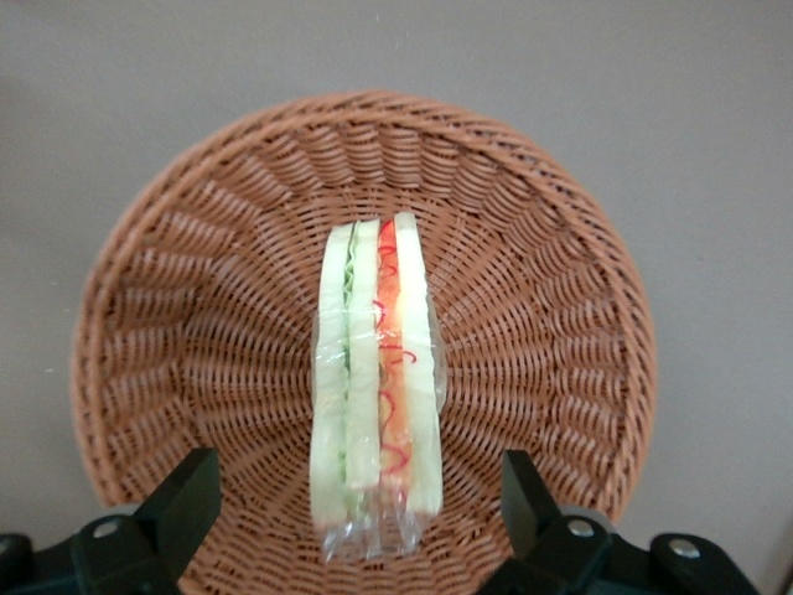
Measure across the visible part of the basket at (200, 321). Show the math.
Actual size ~ 28.6 cm
Edges: (74, 343), (653, 343)
Apparent size = 653 - 74 = 579 px
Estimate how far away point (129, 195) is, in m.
0.279
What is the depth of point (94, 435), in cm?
24.1
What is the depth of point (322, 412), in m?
0.187
